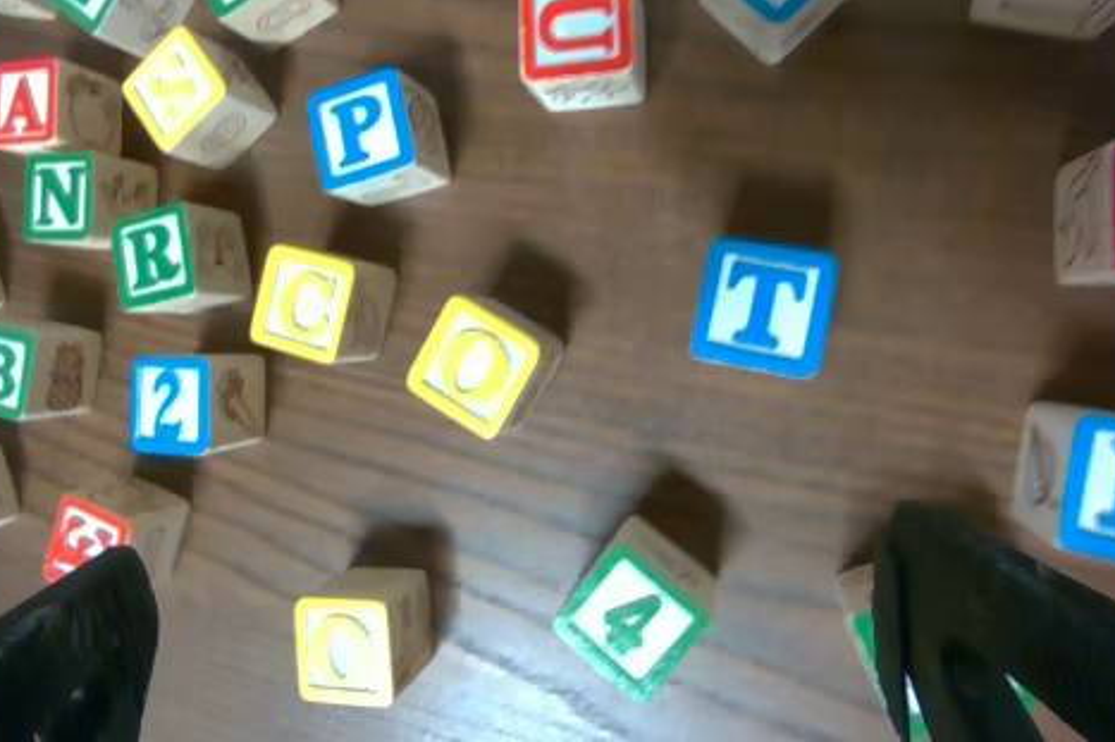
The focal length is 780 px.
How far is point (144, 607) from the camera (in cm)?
9.6
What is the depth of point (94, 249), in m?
0.29
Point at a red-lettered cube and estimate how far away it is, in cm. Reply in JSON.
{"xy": [581, 1], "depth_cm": 20.4}
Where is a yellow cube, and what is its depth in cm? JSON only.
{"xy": [490, 356], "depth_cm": 20.9}
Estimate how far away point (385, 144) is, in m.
0.22
